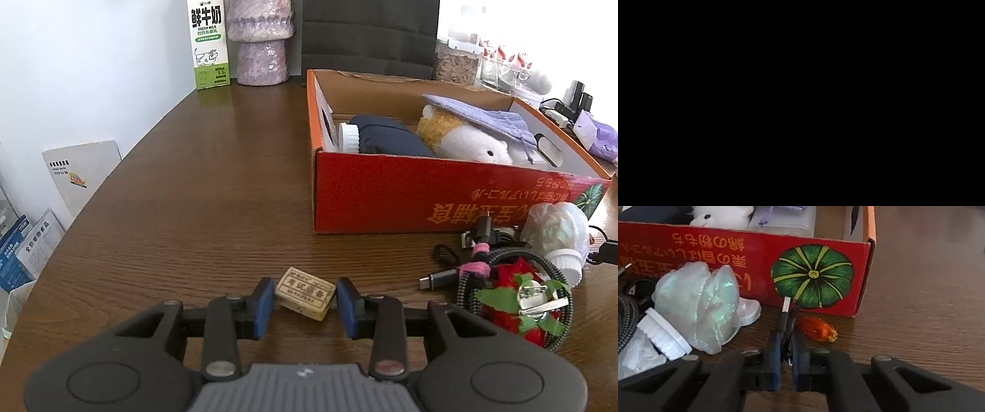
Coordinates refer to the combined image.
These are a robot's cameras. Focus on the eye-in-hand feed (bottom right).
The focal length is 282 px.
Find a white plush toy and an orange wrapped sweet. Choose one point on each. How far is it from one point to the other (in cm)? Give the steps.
White plush toy: at (723, 215), depth ≈ 26.9 cm
Orange wrapped sweet: at (818, 328), depth ≈ 19.6 cm
Difference in the image plane ≈ 12.6 cm
Depth difference = 26.9 - 19.6 = 7.3 cm
Straight-line distance = √(difference in the image plane² + depth difference²) = √(12.6² + 7.3²) = 14.6 cm
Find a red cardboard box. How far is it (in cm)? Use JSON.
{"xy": [716, 259], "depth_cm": 20.8}
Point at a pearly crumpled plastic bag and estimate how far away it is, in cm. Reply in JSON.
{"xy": [701, 301], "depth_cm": 16.6}
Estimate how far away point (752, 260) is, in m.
0.201
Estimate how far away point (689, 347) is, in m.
0.170
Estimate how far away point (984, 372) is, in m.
0.167
